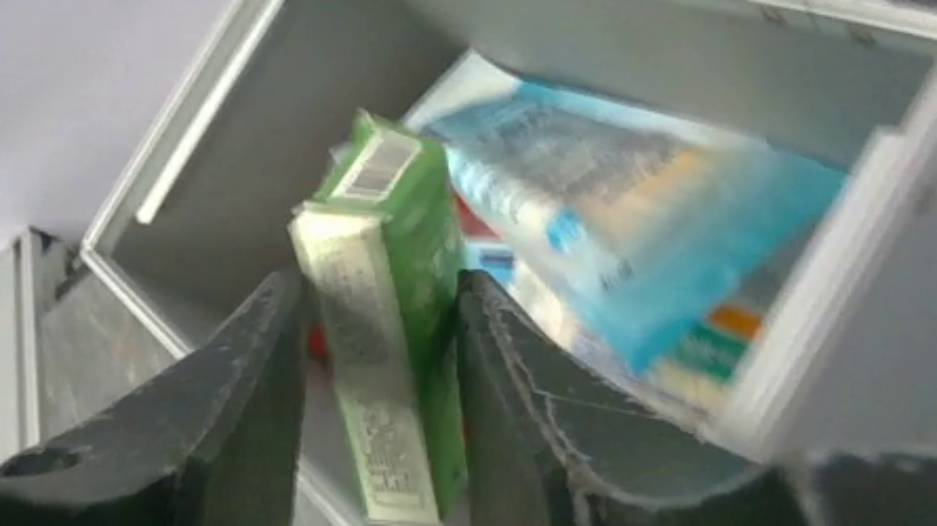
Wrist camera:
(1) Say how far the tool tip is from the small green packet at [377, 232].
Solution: 3.1 centimetres
